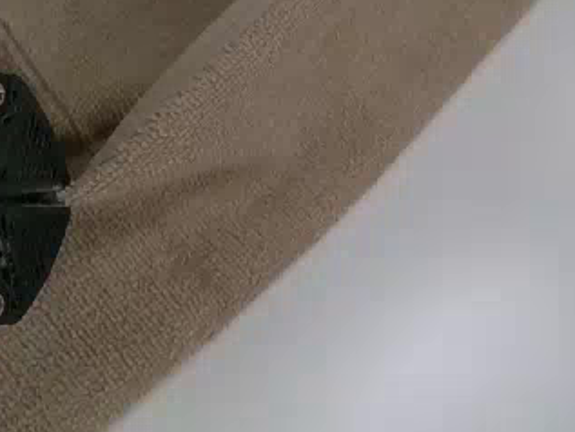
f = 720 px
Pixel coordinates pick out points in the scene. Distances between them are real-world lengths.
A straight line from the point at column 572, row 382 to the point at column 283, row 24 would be 258 mm long.
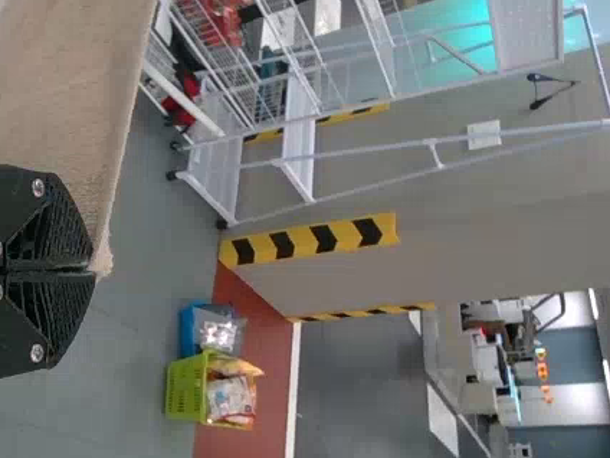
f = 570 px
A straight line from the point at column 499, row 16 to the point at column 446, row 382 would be 6142 mm long.
